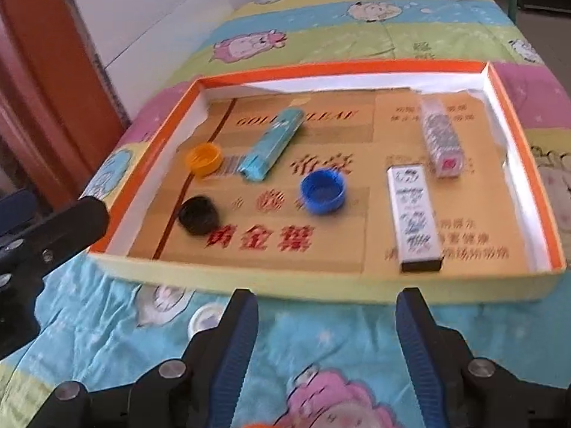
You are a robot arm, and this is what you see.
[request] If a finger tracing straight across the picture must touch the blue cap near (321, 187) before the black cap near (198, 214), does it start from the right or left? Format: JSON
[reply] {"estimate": "right"}
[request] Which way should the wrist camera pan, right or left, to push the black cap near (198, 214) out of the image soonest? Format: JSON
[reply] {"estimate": "right"}
